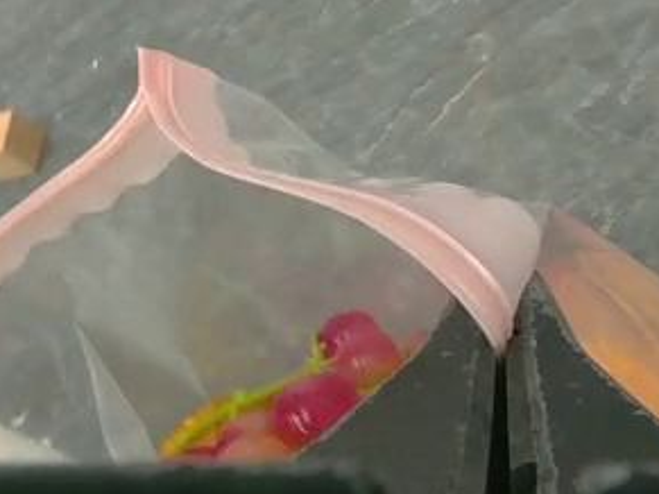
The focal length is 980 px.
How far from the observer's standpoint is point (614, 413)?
8.9 centimetres

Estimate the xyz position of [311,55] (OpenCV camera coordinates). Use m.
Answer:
(-0.009, -0.112, 0.577)

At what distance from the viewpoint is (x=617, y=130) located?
0.462 meters

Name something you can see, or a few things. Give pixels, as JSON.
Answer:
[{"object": "pink zipper strip", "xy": [343, 198]}]

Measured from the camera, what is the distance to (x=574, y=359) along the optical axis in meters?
0.105

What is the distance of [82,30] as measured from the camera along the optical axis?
26.93 inches

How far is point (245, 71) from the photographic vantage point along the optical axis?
597mm

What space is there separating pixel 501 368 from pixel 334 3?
1.657 feet

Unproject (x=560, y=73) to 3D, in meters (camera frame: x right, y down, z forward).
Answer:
(0.119, -0.090, 0.491)

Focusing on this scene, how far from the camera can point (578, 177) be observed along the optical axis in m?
0.461

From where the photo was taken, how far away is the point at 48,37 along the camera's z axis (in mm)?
697

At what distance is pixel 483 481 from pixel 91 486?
4.4 cm

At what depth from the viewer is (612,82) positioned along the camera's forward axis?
1.556 ft

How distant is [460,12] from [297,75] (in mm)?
103
